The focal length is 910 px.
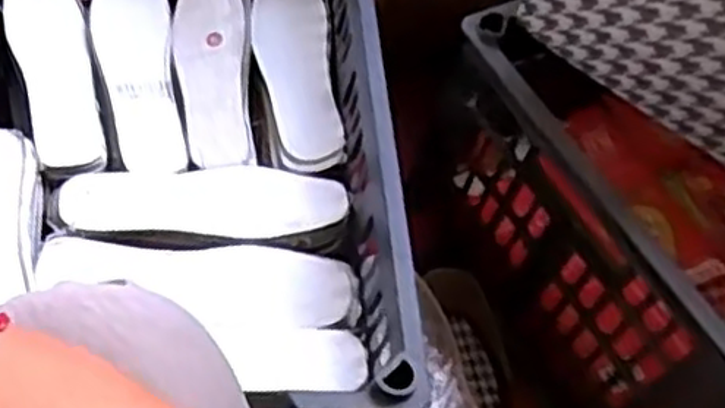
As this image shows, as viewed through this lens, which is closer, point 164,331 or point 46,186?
point 164,331

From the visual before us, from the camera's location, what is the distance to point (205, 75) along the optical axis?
807mm

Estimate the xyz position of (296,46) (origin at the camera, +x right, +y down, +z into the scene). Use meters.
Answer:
(-0.062, -0.145, 0.837)

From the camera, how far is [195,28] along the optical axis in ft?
2.688

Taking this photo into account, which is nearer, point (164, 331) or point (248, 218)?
point (164, 331)

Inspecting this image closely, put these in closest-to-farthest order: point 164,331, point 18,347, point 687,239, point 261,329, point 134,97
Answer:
point 18,347, point 164,331, point 261,329, point 134,97, point 687,239

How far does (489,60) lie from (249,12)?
231mm

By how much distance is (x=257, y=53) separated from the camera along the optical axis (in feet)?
2.716

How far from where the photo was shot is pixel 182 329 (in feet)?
1.248

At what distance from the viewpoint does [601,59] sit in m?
0.728

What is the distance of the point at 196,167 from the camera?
0.742 metres

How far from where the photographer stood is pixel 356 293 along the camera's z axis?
692 millimetres

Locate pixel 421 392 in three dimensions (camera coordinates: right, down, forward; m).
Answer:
(0.032, 0.114, 0.578)

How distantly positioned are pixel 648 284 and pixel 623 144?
0.956 ft

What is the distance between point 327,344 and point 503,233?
275mm

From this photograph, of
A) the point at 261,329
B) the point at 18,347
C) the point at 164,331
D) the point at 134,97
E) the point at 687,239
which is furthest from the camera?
the point at 687,239

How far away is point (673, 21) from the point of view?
2.174 ft

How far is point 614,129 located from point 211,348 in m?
0.682

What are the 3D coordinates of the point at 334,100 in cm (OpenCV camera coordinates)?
(-2.7, -9.0, 79.9)

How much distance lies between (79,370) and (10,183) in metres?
0.413

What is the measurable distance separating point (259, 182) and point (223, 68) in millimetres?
134

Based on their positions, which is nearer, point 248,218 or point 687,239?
point 248,218

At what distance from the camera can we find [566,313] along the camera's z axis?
830 mm
